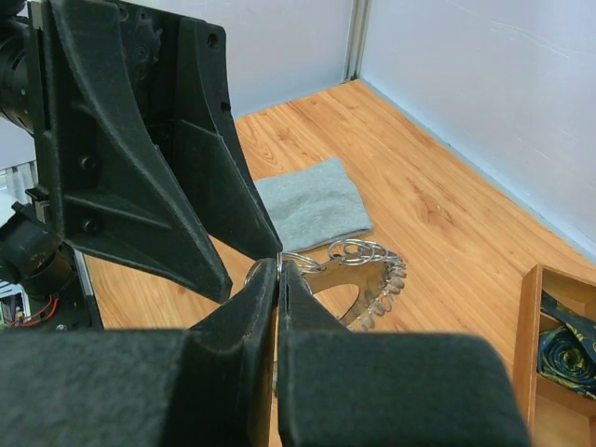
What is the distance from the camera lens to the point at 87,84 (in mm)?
126

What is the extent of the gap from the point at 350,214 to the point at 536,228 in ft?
1.09

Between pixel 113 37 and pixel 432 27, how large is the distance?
0.73 meters

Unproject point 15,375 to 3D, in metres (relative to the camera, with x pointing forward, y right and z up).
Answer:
(0.031, -0.024, -0.013)

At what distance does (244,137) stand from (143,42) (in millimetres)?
624

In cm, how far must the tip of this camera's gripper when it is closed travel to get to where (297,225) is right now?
44.1

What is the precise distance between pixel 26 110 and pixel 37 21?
0.06m

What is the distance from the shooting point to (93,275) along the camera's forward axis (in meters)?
0.55

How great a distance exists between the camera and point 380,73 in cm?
88.3

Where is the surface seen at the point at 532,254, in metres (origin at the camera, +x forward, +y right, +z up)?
(0.592, 0.391, -0.055)

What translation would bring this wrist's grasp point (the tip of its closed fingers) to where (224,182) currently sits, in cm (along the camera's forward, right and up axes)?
(2.5, -2.7, 3.8)

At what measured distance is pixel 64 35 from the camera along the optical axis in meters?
0.12

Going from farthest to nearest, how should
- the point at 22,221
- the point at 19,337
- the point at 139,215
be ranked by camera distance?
the point at 22,221 > the point at 139,215 > the point at 19,337

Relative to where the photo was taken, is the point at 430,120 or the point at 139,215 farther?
the point at 430,120

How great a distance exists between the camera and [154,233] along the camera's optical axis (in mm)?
155

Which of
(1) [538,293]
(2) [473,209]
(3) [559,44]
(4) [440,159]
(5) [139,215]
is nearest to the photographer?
(5) [139,215]

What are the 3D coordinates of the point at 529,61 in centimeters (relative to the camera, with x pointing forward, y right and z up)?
(57.6, 37.7, 25.6)

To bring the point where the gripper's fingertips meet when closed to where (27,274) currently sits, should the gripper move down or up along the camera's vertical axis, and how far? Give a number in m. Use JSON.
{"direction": "down", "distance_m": 0.046}

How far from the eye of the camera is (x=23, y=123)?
0.598 feet

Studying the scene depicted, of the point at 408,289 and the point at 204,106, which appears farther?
the point at 408,289

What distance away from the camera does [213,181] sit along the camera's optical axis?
0.584 ft

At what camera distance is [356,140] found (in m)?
0.77

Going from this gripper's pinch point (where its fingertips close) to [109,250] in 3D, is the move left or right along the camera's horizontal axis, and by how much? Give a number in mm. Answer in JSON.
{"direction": "left", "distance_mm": 77}

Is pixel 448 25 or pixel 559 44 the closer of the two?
pixel 559 44

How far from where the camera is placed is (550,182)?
0.62 meters

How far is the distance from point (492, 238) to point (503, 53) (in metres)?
0.32
